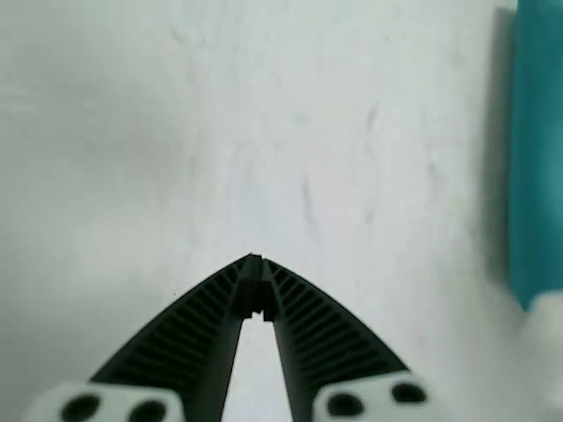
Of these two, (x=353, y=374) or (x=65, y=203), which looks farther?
(x=65, y=203)

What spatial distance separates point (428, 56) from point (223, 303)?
0.14m

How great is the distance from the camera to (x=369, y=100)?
0.592ft

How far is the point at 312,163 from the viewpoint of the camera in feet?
0.61

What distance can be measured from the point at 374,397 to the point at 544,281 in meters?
0.15

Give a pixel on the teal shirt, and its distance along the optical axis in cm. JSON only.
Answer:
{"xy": [531, 159], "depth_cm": 17.7}

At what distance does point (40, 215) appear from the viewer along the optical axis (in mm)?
192

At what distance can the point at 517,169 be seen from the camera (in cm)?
17.9

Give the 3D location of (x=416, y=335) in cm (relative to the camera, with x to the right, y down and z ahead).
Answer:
(6.6, 6.0, 19.3)

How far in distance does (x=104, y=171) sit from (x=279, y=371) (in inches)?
5.07

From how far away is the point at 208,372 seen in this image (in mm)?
85

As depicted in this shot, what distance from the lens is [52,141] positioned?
18.8 cm

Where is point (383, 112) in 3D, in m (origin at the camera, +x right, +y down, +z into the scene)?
(0.046, -0.045, 0.181)

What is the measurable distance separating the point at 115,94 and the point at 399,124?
13.1 centimetres

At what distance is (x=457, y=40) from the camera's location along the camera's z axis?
0.18 metres

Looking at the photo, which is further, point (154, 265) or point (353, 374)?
point (154, 265)

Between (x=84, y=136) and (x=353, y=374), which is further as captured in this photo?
(x=84, y=136)

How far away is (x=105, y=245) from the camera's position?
0.19 m
